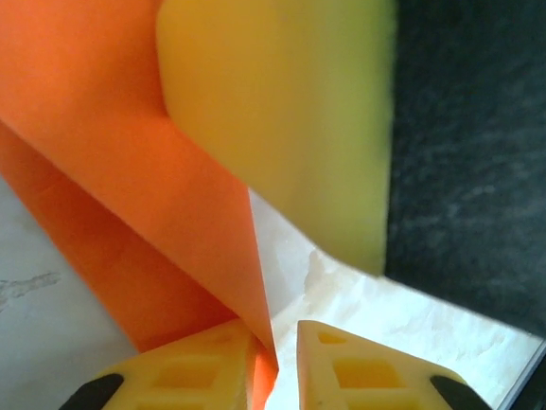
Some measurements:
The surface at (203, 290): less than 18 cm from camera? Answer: Yes.
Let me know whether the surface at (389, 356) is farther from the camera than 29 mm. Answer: Yes.
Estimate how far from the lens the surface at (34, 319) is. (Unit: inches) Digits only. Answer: 2.7
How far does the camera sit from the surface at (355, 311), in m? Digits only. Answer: 0.126
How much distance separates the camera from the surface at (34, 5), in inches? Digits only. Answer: 2.4
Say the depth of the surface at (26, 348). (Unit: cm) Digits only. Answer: 7.0
